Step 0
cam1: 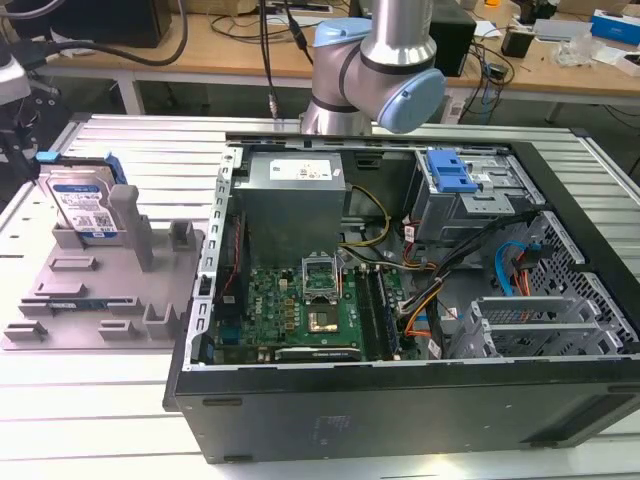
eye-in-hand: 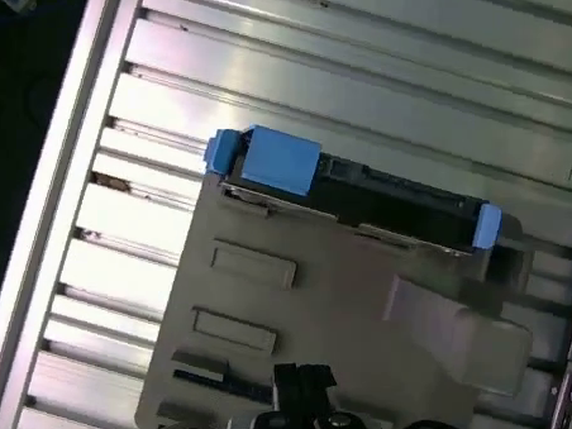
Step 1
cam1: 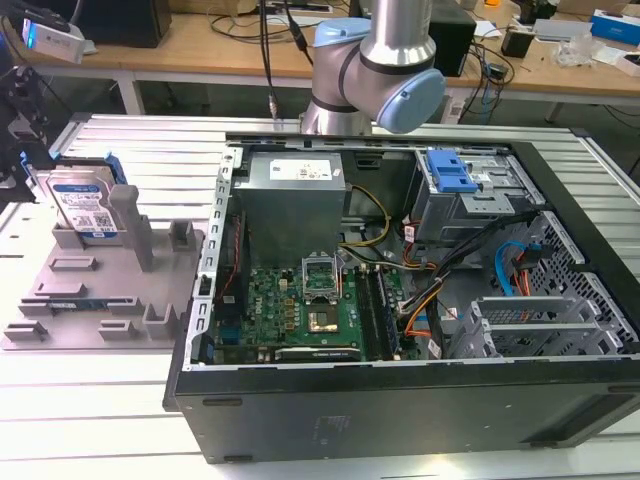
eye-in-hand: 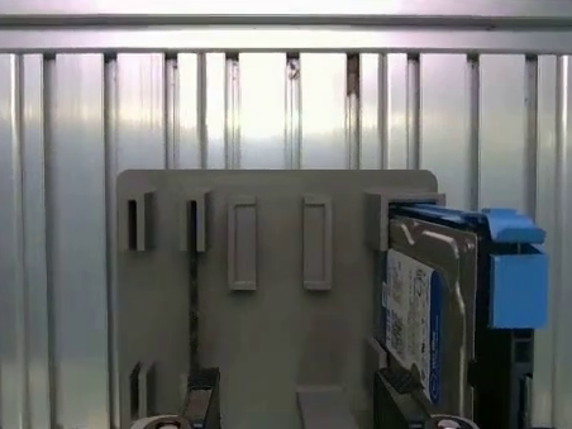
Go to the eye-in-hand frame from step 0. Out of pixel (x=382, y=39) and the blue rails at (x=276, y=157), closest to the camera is the blue rails at (x=276, y=157).
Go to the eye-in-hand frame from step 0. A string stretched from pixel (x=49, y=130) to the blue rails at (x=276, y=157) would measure 224 millimetres.
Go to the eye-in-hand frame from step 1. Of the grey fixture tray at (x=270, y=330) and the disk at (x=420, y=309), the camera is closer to the disk.
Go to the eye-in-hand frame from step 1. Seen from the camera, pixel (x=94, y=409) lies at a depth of 335 millimetres.
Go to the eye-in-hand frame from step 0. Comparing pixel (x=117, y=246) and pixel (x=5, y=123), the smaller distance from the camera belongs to pixel (x=117, y=246).
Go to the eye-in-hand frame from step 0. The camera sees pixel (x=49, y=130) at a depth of 339 millimetres.
